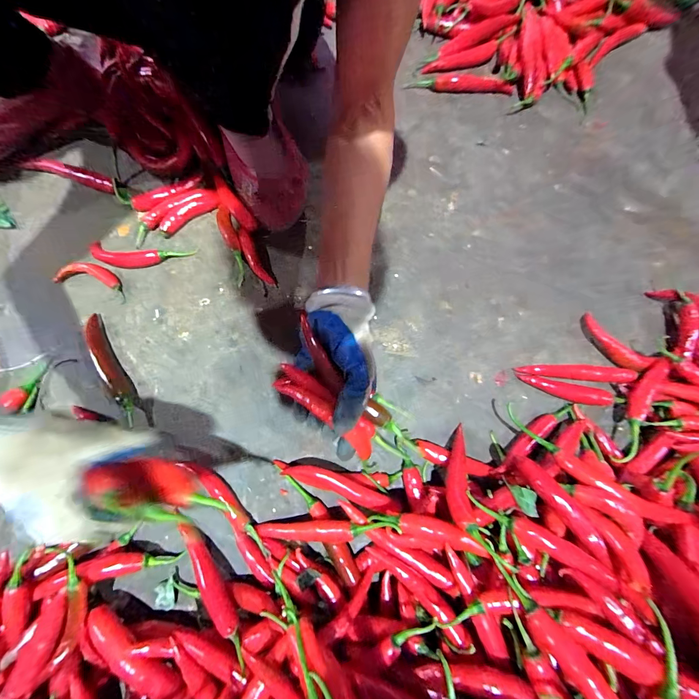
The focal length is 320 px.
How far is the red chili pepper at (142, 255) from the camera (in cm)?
41.4
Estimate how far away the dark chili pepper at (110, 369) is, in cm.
37.6
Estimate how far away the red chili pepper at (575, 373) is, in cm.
38.7
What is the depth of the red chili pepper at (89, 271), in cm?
40.6
